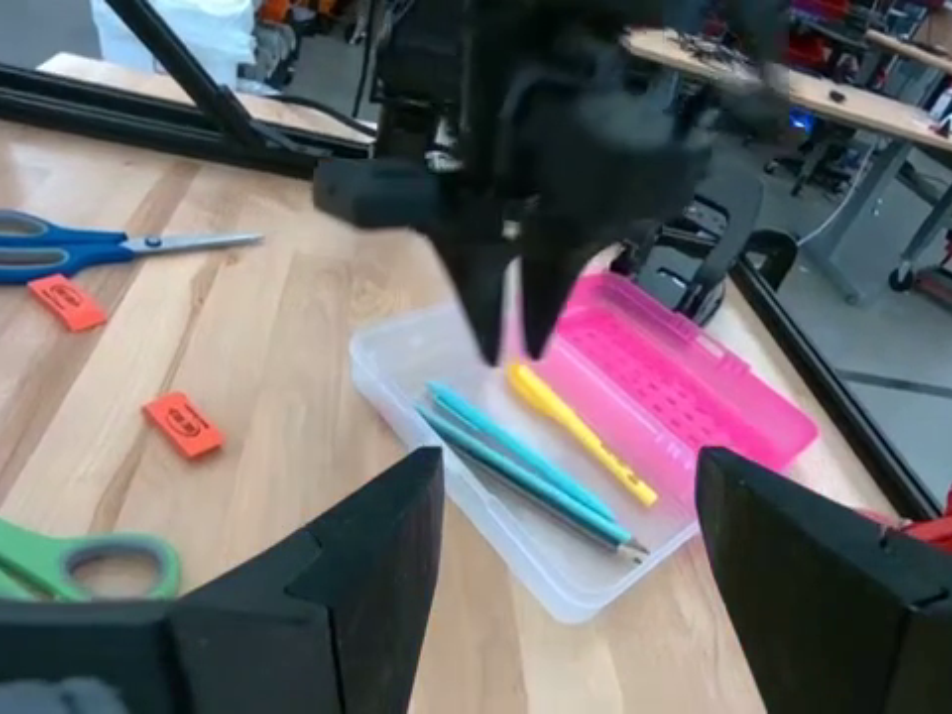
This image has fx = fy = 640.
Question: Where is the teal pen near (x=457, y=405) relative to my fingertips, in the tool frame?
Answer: left: 42mm, then down: 111mm, then forward: 268mm

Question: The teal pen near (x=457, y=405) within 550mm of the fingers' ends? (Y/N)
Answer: Y

